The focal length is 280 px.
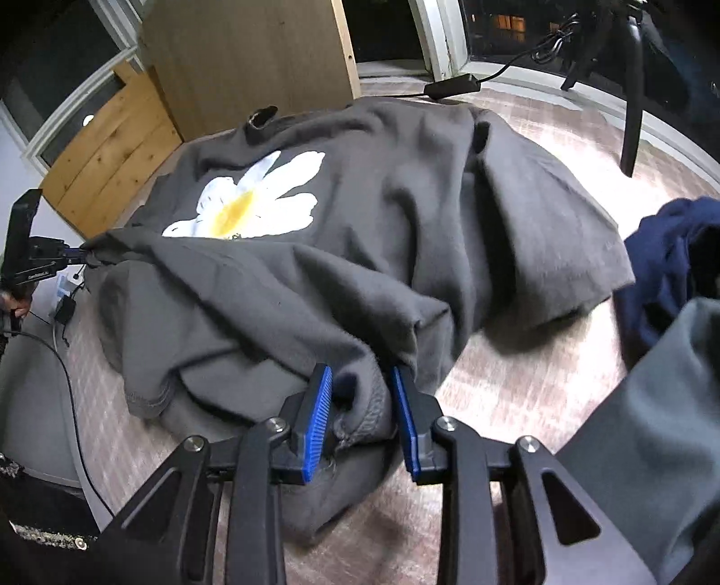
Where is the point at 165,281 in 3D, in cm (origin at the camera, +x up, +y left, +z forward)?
(1.3, 12.3, 14.4)

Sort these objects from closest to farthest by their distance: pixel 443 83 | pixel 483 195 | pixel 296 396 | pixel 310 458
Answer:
1. pixel 310 458
2. pixel 296 396
3. pixel 483 195
4. pixel 443 83

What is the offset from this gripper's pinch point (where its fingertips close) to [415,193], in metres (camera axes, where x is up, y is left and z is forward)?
(0.095, -0.028, 0.009)

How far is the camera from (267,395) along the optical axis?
114 mm

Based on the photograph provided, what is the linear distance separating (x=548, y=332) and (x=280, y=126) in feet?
1.03

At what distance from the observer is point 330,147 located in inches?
8.33

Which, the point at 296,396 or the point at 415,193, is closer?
the point at 296,396

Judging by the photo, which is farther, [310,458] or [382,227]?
[382,227]

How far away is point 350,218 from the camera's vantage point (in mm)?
153

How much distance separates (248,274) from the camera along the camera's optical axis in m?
0.13

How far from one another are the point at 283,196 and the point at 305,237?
0.06 metres

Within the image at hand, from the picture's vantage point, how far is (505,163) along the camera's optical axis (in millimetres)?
114

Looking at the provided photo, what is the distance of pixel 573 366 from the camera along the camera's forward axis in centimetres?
9.9

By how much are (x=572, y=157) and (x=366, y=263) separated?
0.20 metres

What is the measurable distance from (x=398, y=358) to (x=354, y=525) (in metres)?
0.08

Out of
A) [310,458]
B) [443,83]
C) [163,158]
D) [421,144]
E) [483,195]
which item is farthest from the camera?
[163,158]

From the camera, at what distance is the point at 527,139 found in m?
0.13

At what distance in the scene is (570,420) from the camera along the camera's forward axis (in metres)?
0.09

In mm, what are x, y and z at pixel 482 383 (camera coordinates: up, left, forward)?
(-36, -55, 112)

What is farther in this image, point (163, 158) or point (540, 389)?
point (163, 158)

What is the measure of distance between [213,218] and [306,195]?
10.5cm

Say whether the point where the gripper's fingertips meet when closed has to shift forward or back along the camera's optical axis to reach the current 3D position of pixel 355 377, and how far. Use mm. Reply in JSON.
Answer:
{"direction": "back", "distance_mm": 23}

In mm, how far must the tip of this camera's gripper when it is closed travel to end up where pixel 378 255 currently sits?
61

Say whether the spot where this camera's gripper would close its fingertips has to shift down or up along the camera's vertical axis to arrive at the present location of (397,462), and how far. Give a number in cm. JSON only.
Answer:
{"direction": "down", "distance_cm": 3.2}

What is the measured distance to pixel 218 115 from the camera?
1.238 ft

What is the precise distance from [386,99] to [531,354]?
0.25 meters

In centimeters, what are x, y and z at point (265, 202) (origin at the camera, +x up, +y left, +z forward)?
(8.2, 7.8, 20.9)
